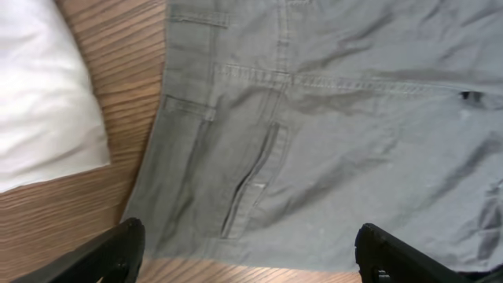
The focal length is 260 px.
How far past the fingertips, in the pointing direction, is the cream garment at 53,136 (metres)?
Something like 0.087 metres.
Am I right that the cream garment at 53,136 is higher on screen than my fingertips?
Yes.
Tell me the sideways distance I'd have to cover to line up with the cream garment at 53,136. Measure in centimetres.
From here, 13.6 centimetres to the left.
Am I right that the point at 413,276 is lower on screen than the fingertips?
Yes.
